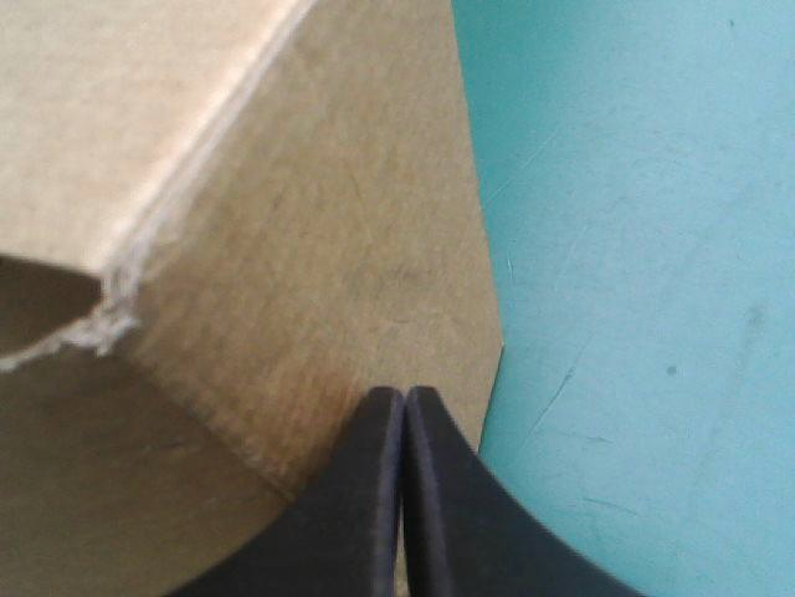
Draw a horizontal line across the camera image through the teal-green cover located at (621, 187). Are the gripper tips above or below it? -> below
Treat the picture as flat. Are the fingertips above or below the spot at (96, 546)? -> above
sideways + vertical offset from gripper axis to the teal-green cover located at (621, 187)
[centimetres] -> 9.6 cm right and 1.2 cm up
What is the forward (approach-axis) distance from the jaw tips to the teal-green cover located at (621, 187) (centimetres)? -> roughly 16.2 cm
